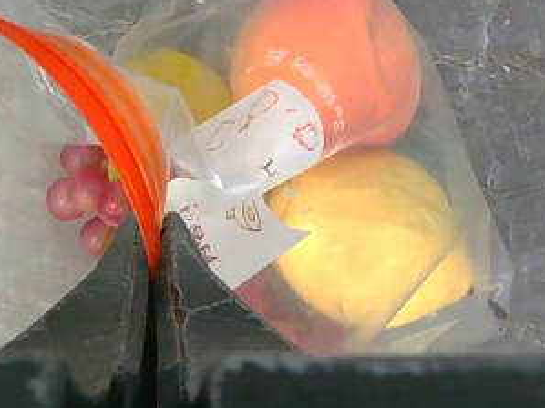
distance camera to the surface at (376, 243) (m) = 0.284
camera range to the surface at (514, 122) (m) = 0.361
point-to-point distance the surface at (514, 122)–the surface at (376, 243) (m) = 0.122
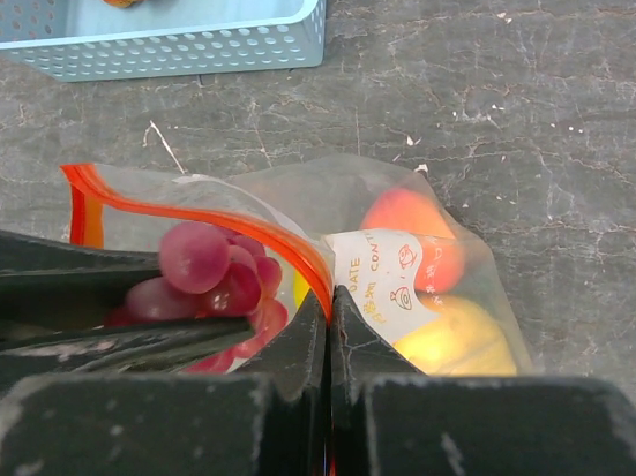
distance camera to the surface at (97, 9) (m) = 0.451
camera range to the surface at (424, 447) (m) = 0.031
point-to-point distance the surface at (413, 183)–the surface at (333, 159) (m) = 0.071
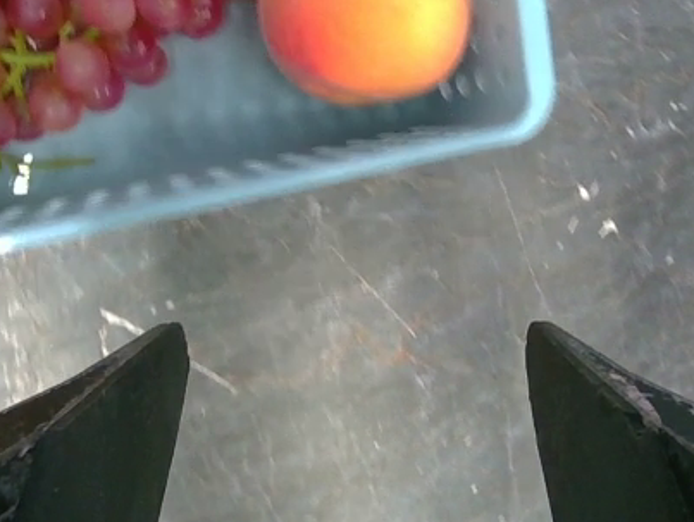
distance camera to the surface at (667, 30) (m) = 0.347
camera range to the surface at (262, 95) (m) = 0.288
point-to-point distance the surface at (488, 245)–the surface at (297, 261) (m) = 0.097
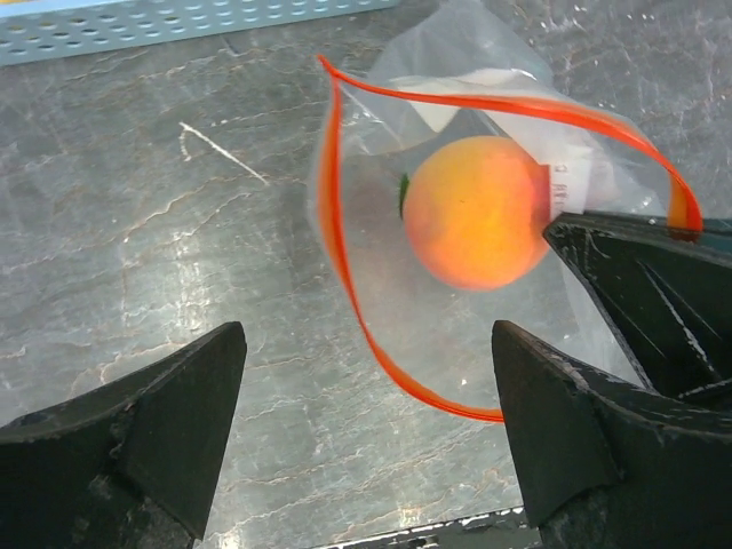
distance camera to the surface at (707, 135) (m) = 0.380
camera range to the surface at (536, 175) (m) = 0.181
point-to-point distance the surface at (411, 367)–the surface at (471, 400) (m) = 0.062
